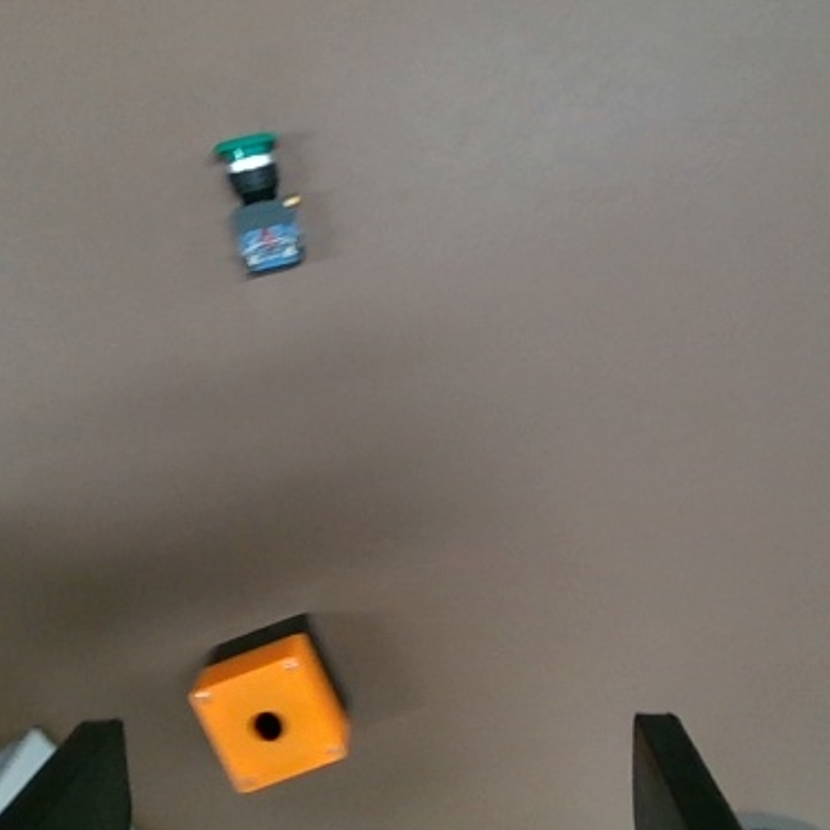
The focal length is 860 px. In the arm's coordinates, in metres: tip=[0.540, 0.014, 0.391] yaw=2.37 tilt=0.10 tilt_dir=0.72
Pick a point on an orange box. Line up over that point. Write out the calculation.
Orange box: at (267, 702)
Going straight down, the gripper lands at: (419, 375)
Error right in the picture ≈ -0.098 m
Error up in the picture ≈ -0.196 m
Picture right, in the arm's axes = (cos(yaw), sin(yaw)) = (cos(2.37), sin(2.37)) = (-0.717, 0.697)
Picture up, in the arm's axes = (-sin(yaw), cos(yaw)) = (-0.697, -0.717)
Move = error right * picture right + error up * picture up = -0.098 * (-0.717, 0.697) + (-0.196) * (-0.697, -0.717) = (0.207, 0.072) m
Goal = tip + move = (0.540, 0.014) + (0.207, 0.072) = (0.747, 0.086) m
Length of the move = sqrt(0.207^2 + 0.072^2) = 0.219 m
Lined up before the move (within 0.02 m)? 0.219 >= 0.02, so no
